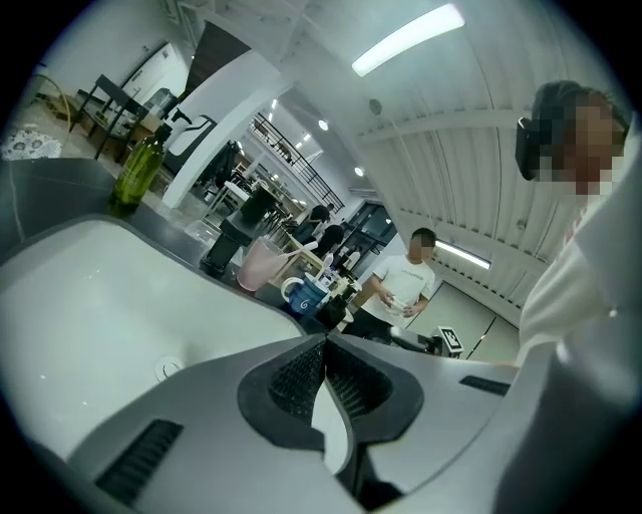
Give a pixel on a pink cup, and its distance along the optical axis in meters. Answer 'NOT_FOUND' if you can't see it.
column 259, row 266, 0.27 m

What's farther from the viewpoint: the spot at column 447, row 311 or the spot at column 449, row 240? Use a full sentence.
Comparing the spot at column 449, row 240 and the spot at column 447, row 311, the more distant object is the spot at column 447, row 311.

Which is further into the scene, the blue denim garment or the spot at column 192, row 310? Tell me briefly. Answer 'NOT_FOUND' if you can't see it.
NOT_FOUND

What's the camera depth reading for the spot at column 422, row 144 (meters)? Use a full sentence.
The spot at column 422, row 144 appears at a camera distance of 1.48 m.

